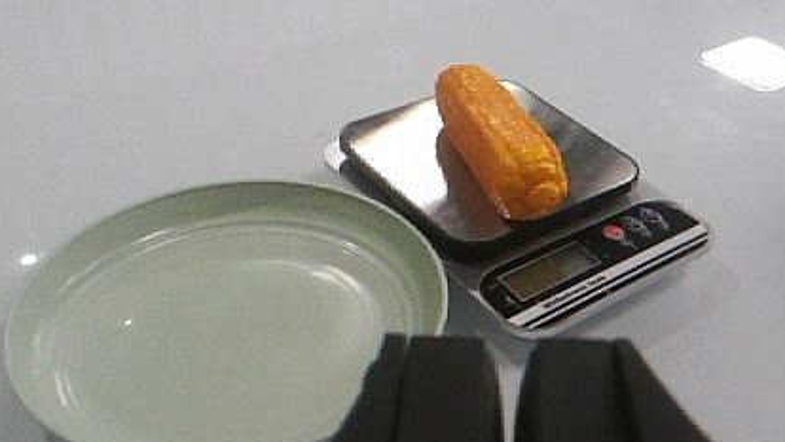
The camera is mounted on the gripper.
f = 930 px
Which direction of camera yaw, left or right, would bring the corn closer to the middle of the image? right
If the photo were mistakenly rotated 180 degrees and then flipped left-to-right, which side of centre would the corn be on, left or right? right
